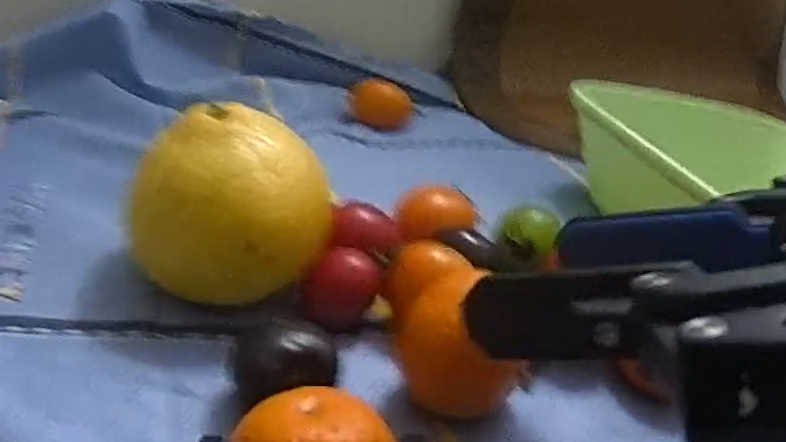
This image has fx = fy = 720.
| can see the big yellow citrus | True. |
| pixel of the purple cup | Not found. |
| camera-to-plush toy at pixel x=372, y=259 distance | No plush toy in this image. |
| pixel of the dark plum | x=285, y=357 |
